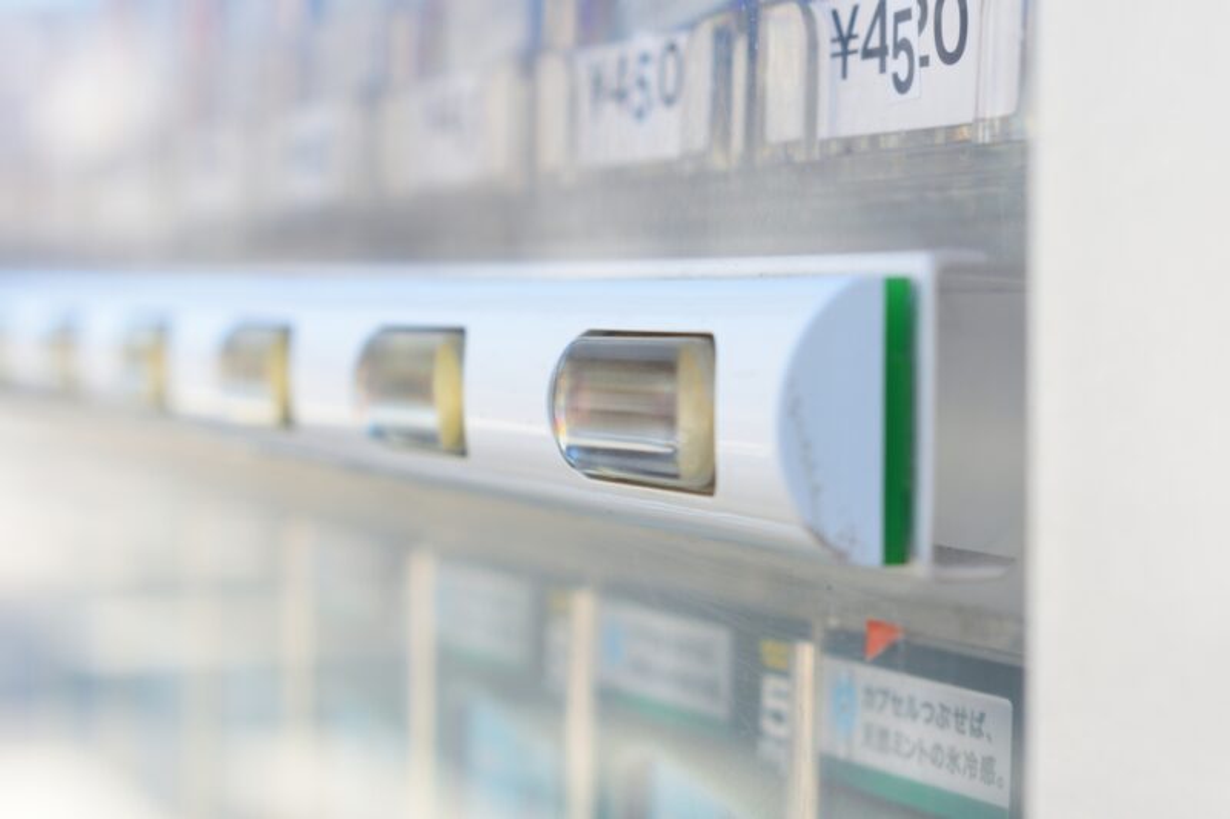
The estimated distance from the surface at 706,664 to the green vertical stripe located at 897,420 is 90 millimetres.
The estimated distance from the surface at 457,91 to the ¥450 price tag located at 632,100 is 83 millimetres.
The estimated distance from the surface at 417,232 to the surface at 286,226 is 79 millimetres.
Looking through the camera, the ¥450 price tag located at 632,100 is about 459 millimetres away.
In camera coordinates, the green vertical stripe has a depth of 372 millimetres.
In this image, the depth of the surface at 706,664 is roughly 444 millimetres.
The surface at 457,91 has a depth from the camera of 530 millimetres.
